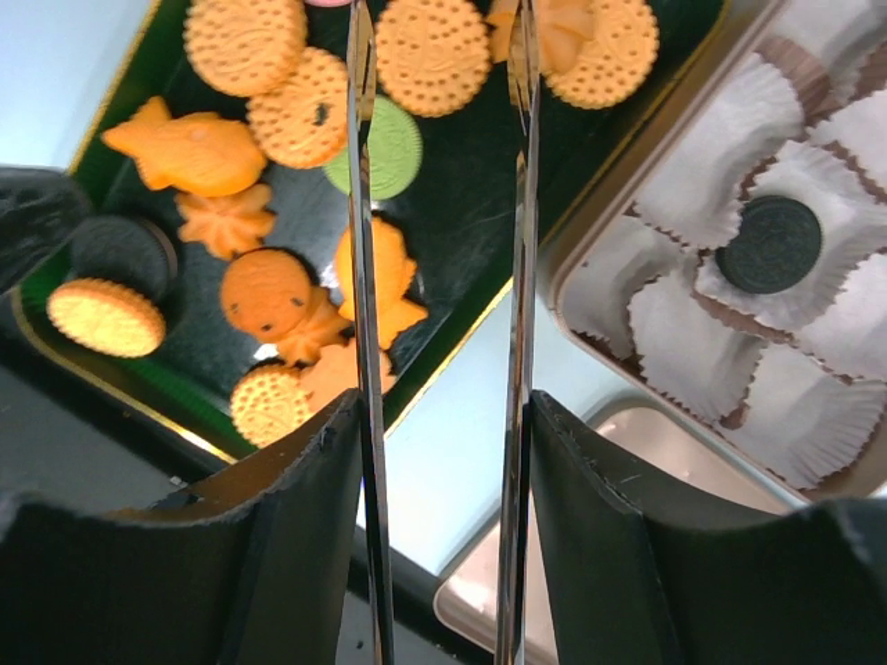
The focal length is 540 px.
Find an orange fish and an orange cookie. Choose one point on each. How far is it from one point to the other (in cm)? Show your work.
Orange fish: at (198, 153), depth ~ 21.8 cm
Orange cookie: at (433, 42), depth ~ 21.9 cm
Difference across the image ~ 10.5 cm
Depth difference = 21.9 - 21.8 = 0.1 cm
Total distance = sqrt(difference across the image**2 + depth difference**2) = sqrt(10.5**2 + 0.1**2) = 10.5 cm
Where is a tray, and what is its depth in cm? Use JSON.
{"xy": [453, 215], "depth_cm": 25.5}
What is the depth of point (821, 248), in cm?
25.1
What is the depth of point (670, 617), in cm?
5.8
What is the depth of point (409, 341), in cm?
27.5
